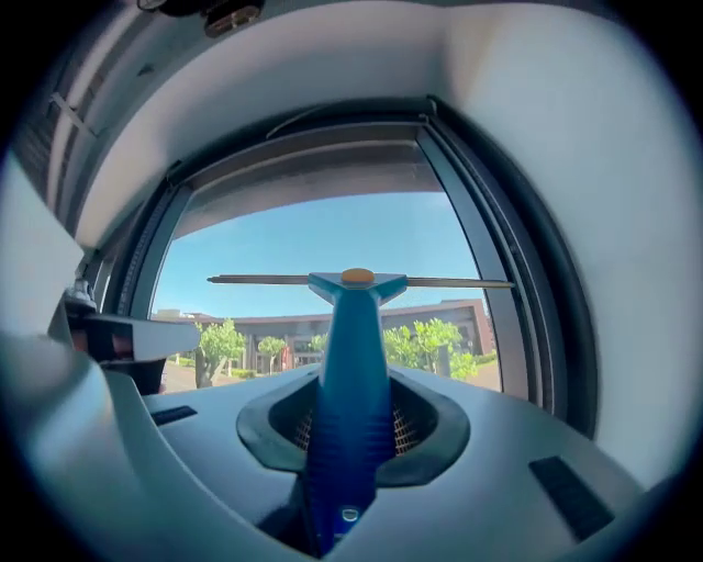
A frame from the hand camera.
> Need depth of the handle at (353, 384) from the camera. Report lengths in centimetres. Answer in JSON.
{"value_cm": 7.0}
> From where this photo was taken, how far away is the point at (382, 395) in centimetres? Answer in JSON.
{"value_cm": 6.9}
> What's the distance to the point at (332, 156) from the camera position in centimetres? Answer in JSON.
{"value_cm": 43.7}
> How far do you reckon the point at (344, 368) is from the handle at (353, 384) in centimetres? Answer in JSON.
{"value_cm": 0.9}
> The point at (368, 361) nearer to the lens than the point at (302, 182)? Answer in JSON.
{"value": true}
> Depth to the point at (303, 181), please. Report lengths in centimetres. Answer in JSON.
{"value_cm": 47.3}
> What's the z-distance of the point at (344, 368) from the camera in centimetres? Answer in JSON.
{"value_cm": 7.5}
